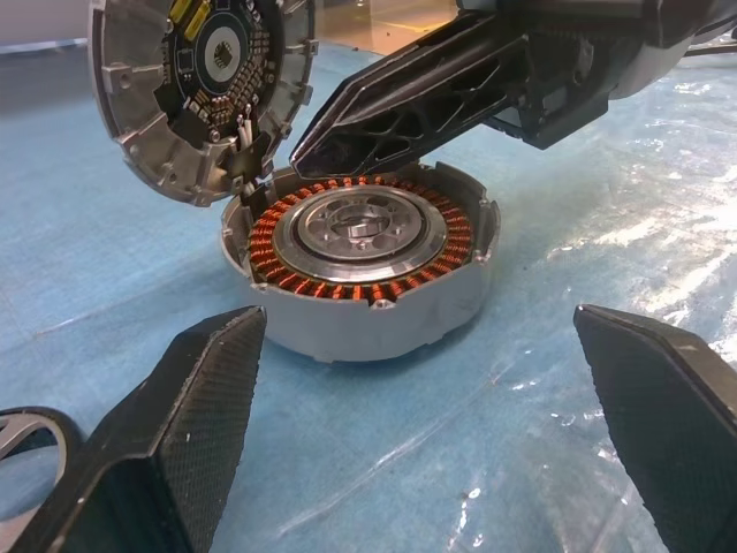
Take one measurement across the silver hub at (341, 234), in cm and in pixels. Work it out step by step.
Actual size: about 5.9 cm
Edge pixels: (274, 234), (445, 234)
Apparent size = 445 - 274 = 171 px
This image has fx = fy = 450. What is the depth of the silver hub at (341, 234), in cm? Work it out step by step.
Distance from the camera = focal length * actual size / apparent size = 450 * 5.9 / 171 = 15.5 cm
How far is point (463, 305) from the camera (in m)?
0.142
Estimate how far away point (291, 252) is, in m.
0.150
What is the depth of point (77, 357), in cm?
15.3
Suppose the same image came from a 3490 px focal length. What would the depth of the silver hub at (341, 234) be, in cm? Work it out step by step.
Distance from the camera = focal length * actual size / apparent size = 3490 * 5.9 / 171 = 120.4 cm
